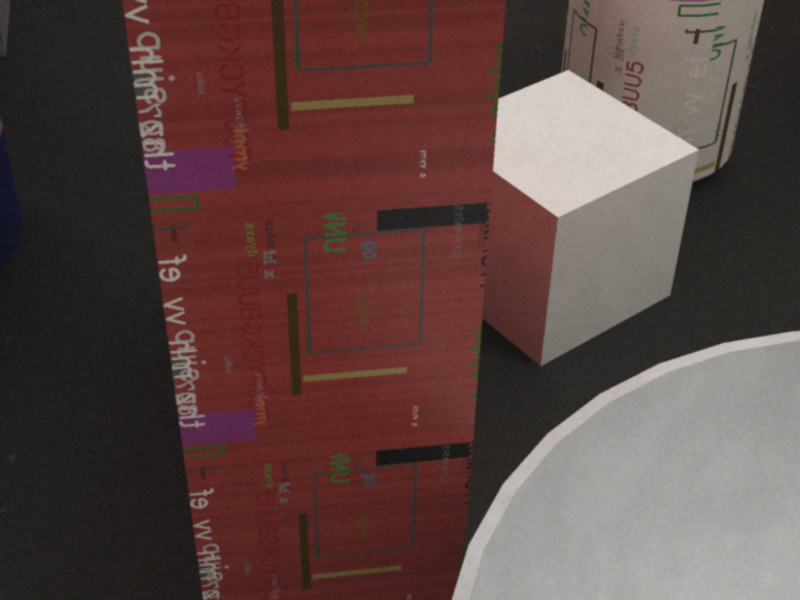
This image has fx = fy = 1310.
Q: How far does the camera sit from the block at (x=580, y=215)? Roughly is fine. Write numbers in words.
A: thirty-seven centimetres
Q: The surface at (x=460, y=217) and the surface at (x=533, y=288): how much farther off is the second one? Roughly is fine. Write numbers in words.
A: seventeen centimetres
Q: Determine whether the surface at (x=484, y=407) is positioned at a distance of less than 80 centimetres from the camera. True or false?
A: true
